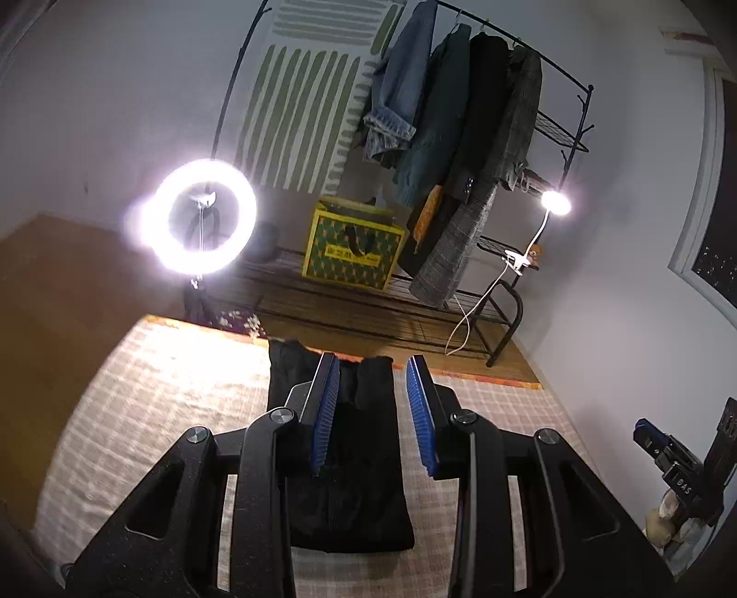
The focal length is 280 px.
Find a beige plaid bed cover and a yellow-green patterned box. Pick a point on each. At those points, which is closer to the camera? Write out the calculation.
Beige plaid bed cover: pixel (172, 376), depth: about 44.6 cm
Yellow-green patterned box: pixel (354, 244), depth: about 101.0 cm
Comparison: 44.6 < 101.0
Closer: beige plaid bed cover
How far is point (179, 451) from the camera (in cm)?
6.8
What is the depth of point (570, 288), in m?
1.274
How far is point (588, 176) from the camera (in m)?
1.176
